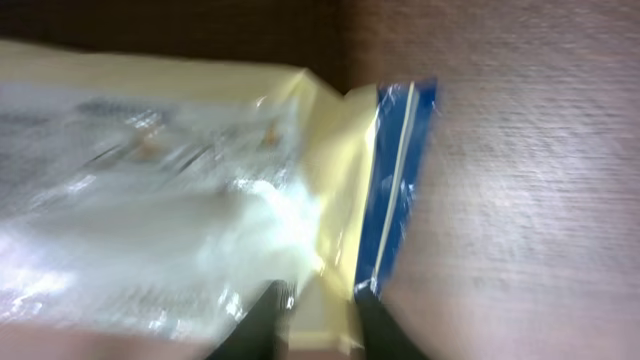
What distance is there between point [148, 215] and point [633, 194], in inches? Leave out the unit.
Answer:
6.7
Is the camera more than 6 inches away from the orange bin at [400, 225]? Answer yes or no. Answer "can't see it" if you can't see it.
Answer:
can't see it
how far away is point [388, 126] from the camera in this shot
[inches] Leave out the unit.
Answer:
3.9
Give a pixel on the packet, and its distance along the optical axis in inches. Answer "can't see it" if you can't see it.
Answer:
[200, 200], 4.4 inches
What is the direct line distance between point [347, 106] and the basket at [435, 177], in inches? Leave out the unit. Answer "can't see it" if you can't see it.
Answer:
can't see it
